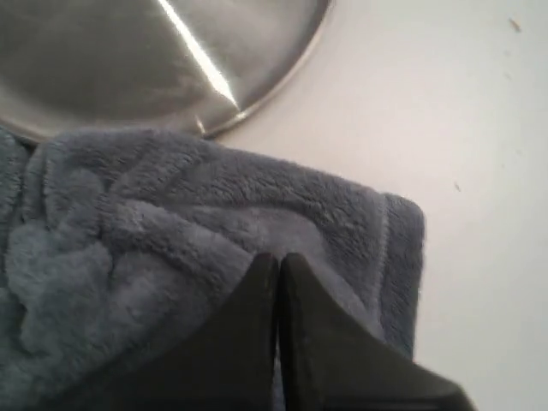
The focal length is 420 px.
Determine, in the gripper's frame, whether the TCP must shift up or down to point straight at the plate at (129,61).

Up.

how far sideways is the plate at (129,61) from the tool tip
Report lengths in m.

Left by 0.081 m.

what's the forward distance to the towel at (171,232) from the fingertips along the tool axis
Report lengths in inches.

2.3 in.

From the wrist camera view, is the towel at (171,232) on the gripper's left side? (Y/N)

Y.

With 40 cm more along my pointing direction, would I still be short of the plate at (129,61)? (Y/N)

N.

